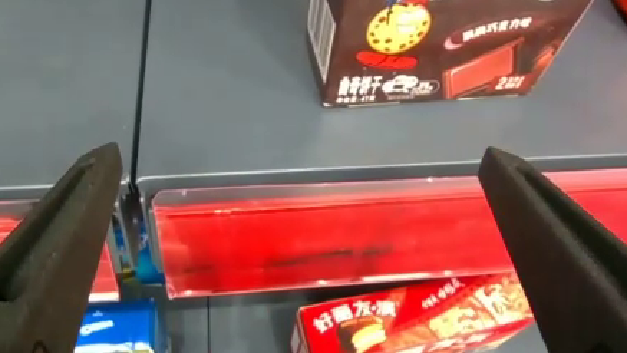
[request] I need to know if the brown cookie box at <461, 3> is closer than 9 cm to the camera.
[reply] No.
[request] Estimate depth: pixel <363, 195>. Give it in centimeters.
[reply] Approximately 16.4 cm.
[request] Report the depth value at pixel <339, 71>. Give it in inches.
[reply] Approximately 6.8 in.
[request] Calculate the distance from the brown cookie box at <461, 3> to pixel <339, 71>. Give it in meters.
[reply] Approximately 0.045 m.
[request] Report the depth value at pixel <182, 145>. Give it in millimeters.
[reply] Approximately 173 mm.
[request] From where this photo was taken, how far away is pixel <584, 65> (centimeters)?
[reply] Approximately 21.9 cm.
